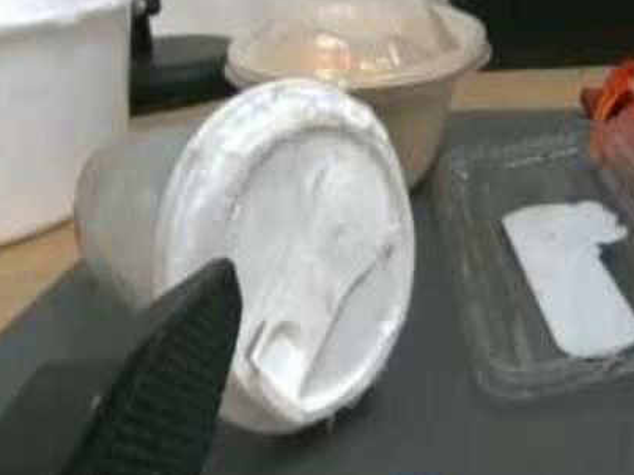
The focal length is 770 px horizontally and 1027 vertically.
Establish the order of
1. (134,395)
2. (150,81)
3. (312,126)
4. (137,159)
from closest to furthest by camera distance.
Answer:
(134,395) → (312,126) → (137,159) → (150,81)

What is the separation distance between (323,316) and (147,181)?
0.240 feet

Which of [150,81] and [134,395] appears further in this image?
[150,81]

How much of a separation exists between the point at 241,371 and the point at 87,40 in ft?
0.834

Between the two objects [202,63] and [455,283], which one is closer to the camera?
[455,283]

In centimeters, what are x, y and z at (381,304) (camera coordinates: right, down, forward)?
(2.2, 1.6, 25.6)

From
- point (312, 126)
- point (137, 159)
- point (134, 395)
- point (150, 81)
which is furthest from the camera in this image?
point (150, 81)

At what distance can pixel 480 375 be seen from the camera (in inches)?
10.53

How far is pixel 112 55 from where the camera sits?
46.3 cm

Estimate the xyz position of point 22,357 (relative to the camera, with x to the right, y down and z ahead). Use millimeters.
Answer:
(-114, 35, 340)

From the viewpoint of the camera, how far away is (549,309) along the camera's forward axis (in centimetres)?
30.1

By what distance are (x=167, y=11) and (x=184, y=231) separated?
26.16 inches

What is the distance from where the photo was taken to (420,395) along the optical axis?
0.883 feet

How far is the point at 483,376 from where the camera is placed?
0.266 meters

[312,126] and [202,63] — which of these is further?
[202,63]

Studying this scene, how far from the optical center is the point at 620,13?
65.3cm

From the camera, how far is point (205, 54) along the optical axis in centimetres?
69.6

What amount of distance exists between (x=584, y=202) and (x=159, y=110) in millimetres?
388

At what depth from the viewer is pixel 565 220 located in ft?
1.196

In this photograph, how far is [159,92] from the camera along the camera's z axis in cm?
65.8

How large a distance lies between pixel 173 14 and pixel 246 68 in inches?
19.09

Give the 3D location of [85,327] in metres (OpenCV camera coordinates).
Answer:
(-0.094, 0.028, 0.354)

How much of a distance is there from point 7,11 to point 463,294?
396 mm
